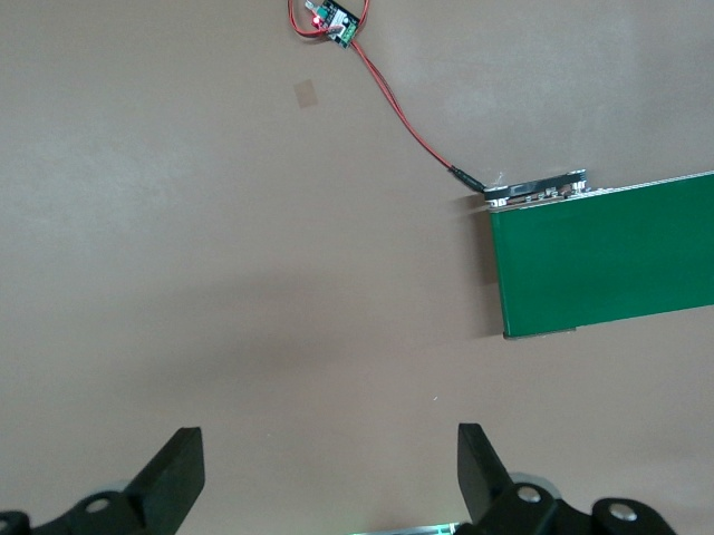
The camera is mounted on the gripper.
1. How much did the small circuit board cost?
I can't tell its price from the photo.
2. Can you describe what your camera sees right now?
A plain greyish-beige surface with a green belt-like object at the right, red wires running from it to a small circuit board at the top, and my black gripper fingers at the bottom.
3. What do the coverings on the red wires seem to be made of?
They seem to be made of plastic or rubber insulation.
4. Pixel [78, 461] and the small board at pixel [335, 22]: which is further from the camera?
pixel [78, 461]
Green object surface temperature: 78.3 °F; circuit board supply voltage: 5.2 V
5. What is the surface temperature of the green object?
The green object's surface temperature is 78.3 °F.
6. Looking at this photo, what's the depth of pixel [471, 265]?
~22.1in
